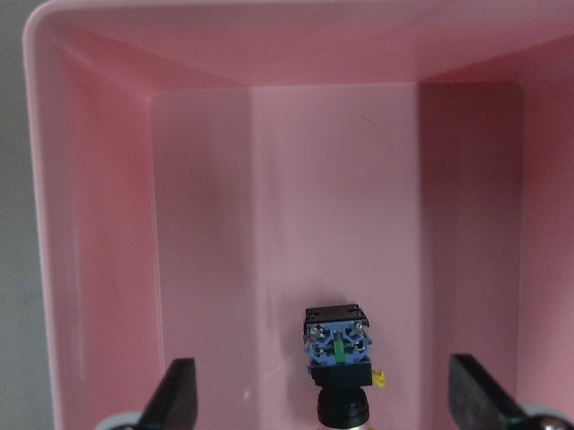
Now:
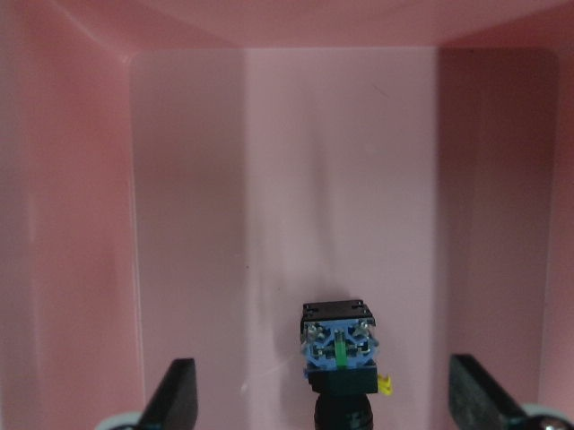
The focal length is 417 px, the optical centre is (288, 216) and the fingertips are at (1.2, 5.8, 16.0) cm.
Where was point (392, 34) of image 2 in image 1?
[377, 74]
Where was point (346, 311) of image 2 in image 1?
[343, 314]
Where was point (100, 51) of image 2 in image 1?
[128, 95]
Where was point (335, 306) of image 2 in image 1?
[334, 310]
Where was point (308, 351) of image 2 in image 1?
[311, 349]
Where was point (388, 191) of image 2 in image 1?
[378, 207]
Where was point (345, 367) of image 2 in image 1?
[344, 363]
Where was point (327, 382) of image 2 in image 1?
[328, 376]
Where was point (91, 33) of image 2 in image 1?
[119, 79]
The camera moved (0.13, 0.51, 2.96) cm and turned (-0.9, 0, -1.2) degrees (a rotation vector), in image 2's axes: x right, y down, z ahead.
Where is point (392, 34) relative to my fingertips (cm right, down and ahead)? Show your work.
In image 1: (377, 74)
Lens distortion: small
Without the rotation = (377, 74) rotated by (0.9, 0, 1.2) degrees = (381, 69)
Disparity in y = 69 - 34 = 35 px
Pixels from centre = 69 - 216 = -147 px
Depth = (focal length * move down - pixels from centre * move ahead) / disparity = (417 * 0.51 - (-147) * 2.96) / 35 = (212.67 - (-435.12)) / 35 = 647.79 / 35 = 18.5 cm
Right of the camera = (x - centre x) * depth / focal length = (392 - 288) * 18.5 / 417 = 4.6 cm
Down from the camera = (y - centre y) * depth / focal length = (34 - 216) * 18.5 / 417 = -8.1 cm
From the fingertips = (right, down, depth) - fingertips = (4.6, -8.1, 18.5) - (1.2, 5.8, 16.0) = (3.4, -13.9, 2.5) cm
Between the fingers? no
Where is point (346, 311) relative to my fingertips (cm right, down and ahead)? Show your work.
In image 1: (343, 314)
Lens distortion: small
Without the rotation = (343, 314) rotated by (0.9, 0, 1.2) degrees = (341, 308)
Disparity in x = 341 - 346 = -5 px, too small to triangulate
Depth by eye ~ 20.0 cm
Right of the camera = (x - centre x) * depth / focal length = (346 - 288) * 20.0 / 417 = 2.8 cm
Down from the camera = (y - centre y) * depth / focal length = (311 - 216) * 20.0 / 417 = 4.6 cm
From the fingertips = (right, down, depth) - fingertips = (2.8, 4.6, 20.0) - (1.2, 5.8, 16.0) = (1.6, -1.2, 4.0) cm
Between the fingers? no
